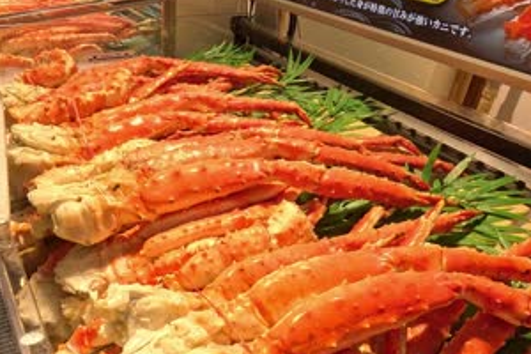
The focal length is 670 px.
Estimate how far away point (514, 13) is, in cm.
97.0
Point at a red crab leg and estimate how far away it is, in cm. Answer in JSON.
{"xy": [361, 268], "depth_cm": 73.1}
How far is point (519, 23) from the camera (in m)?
0.96
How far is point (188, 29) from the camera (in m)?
1.59
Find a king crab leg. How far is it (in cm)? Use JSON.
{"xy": [323, 246], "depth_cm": 79.1}
